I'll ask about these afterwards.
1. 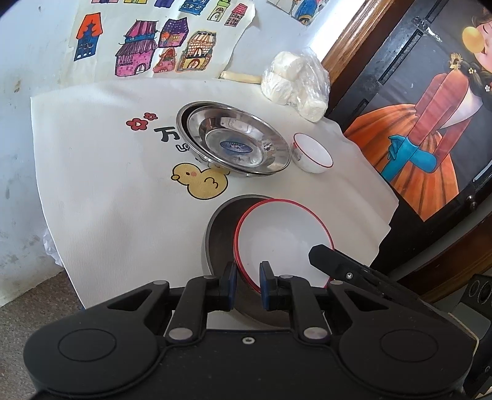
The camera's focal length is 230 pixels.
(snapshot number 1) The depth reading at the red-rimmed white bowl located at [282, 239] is nineteen centimetres.
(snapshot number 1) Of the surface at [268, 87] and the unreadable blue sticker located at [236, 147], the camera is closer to the unreadable blue sticker located at [236, 147].
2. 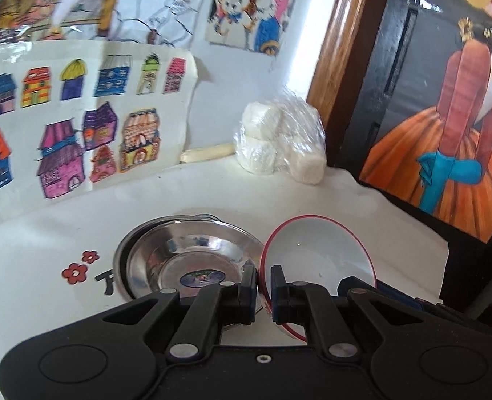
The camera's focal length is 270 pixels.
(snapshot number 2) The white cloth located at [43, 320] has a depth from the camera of nineteen centimetres.
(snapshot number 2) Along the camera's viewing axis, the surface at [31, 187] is twenty-nine centimetres out.
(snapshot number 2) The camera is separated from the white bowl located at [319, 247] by nineteen centimetres.
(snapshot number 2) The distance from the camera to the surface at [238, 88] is fifty-six centimetres.
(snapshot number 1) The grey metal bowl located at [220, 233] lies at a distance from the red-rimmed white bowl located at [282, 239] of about five centimetres.
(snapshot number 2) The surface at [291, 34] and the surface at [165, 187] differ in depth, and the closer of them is the surface at [165, 187].
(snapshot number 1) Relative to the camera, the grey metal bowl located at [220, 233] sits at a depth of eighteen centimetres.
